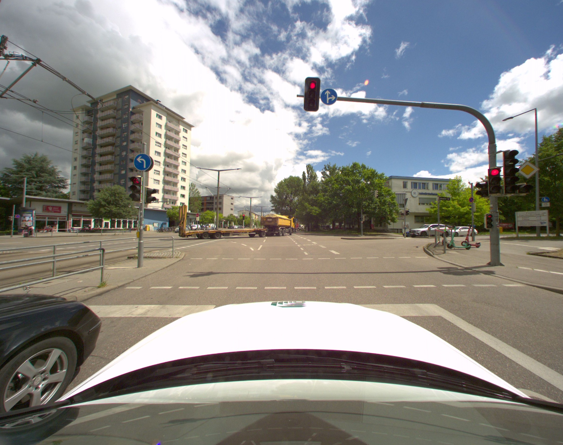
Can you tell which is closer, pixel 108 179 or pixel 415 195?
pixel 415 195

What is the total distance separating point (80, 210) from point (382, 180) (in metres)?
58.8

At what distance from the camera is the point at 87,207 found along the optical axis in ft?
129

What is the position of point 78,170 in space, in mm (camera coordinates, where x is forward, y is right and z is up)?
(67578, -66412, 15957)

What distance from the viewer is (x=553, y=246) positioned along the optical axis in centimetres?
1193

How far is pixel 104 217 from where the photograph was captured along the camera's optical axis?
3970 cm

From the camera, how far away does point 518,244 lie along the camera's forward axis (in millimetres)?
12696

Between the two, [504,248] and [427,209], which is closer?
[504,248]

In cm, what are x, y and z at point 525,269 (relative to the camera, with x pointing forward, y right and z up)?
(608, 694, -138)

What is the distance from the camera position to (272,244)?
15858 millimetres

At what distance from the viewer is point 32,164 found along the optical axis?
52.0 m

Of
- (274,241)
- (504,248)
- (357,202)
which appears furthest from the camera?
(357,202)

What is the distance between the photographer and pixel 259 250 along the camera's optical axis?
38.8ft

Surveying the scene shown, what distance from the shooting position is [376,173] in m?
33.0

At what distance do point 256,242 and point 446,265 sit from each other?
43.9ft

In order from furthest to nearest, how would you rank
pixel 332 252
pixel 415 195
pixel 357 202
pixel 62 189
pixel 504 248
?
pixel 62 189
pixel 415 195
pixel 357 202
pixel 504 248
pixel 332 252

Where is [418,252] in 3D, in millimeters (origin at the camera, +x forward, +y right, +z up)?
(10329, 6531, -1520)

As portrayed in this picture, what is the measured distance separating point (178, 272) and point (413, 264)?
7.90 m

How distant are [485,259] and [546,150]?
17.3 meters

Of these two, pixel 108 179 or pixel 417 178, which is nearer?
pixel 417 178

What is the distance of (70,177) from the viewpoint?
68.8 m

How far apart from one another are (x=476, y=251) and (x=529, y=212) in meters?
12.2

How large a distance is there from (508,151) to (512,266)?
11.6 ft
